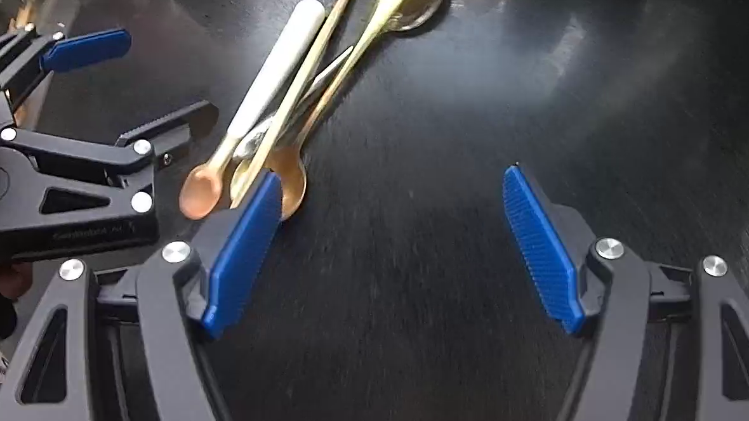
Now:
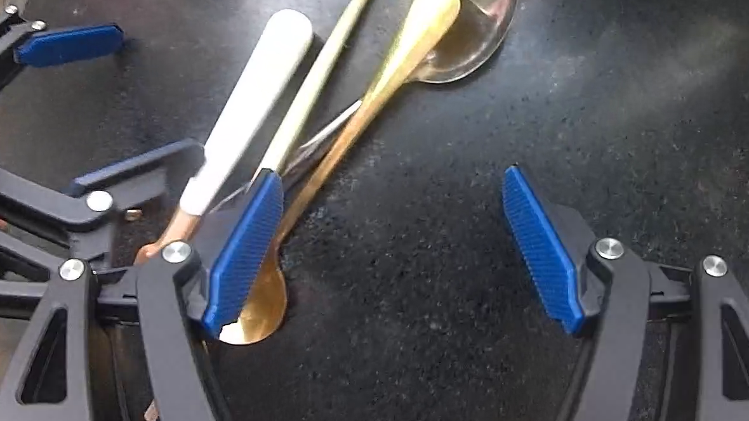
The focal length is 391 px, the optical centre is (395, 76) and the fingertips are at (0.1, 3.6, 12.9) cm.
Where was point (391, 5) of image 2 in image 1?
out of view
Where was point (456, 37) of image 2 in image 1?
[412, 1]
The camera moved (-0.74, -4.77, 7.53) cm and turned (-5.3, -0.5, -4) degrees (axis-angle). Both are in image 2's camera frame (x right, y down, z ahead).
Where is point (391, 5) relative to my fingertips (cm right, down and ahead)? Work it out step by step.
Same point in image 1: out of view, so can't triangulate
Depth by eye ≈ 15.6 cm
Right of the camera = (x - centre x) · depth / focal length = (391 - 395) · 15.6 / 391 = -0.2 cm
Down from the camera = (y - centre y) · depth / focal length = (5 - 76) · 15.6 / 391 = -2.8 cm
From the fingertips = (right, down, depth) - fingertips = (-0.2, -2.8, 15.6) - (0.1, 3.6, 12.9) = (-0.3, -6.4, 2.7) cm
Would closing now pinch that exact spot? no
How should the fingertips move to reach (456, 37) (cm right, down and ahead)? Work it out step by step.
Same point in image 1: (412, 1)
Lens distortion: small
Corrected for the turn = (412, 1) rotated by (5.3, 0.5, 4) degrees = (422, -36)
Disparity in y = -36 - 37 = -73 px
Pixels from centre = -36 - 76 = -112 px
Depth = (focal length · move down - pixels from centre · move ahead) / disparity = (391 · (-4.77) - (-112) · 7.53) / (-73) = (-1865.07 - (-843.36)) / (-73) = -1021.71 / (-73) = 14.0 cm
Right of the camera = (x - centre x) · depth / focal length = (456 - 395) · 14.0 / 391 = 2.2 cm
Down from the camera = (y - centre y) · depth / focal length = (37 - 76) · 14.0 / 391 = -1.4 cm
From the fingertips = (right, down, depth) - fingertips = (2.2, -1.4, 14.0) - (0.1, 3.6, 12.9) = (2.1, -5.0, 1.1) cm
Would closing now pinch that exact spot? no
